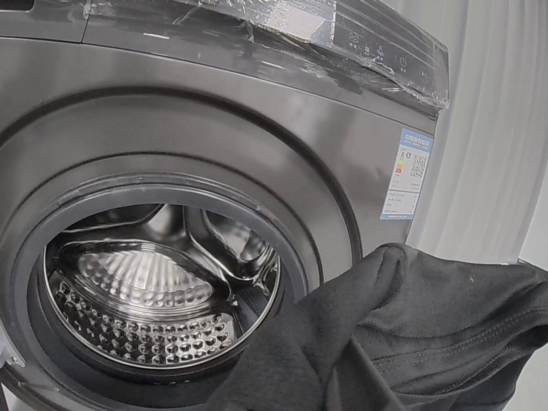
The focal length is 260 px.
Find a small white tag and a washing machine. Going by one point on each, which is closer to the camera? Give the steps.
Small white tag: at (411, 164), depth: about 30.6 cm
Washing machine: at (156, 127), depth: about 18.1 cm
Comparison: 18.1 < 30.6
Closer to the camera: washing machine
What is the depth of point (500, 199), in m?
1.350
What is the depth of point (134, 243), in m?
0.448
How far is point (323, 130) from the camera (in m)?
0.237
